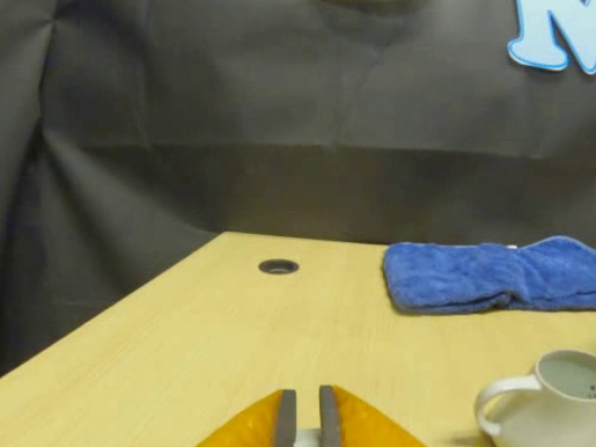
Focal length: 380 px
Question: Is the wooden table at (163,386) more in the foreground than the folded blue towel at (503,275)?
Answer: Yes

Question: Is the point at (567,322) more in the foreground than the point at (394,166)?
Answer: Yes

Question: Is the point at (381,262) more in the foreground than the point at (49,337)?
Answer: Yes

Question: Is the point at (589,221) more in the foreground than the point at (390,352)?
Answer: No

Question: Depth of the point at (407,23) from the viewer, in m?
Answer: Approximately 0.545 m.

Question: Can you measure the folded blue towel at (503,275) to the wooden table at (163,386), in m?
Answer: I'd say 0.405 m.

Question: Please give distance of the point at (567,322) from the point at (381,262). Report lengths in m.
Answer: My estimate is 0.312 m.

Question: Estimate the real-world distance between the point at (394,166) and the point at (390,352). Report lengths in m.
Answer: The distance is about 0.394 m.

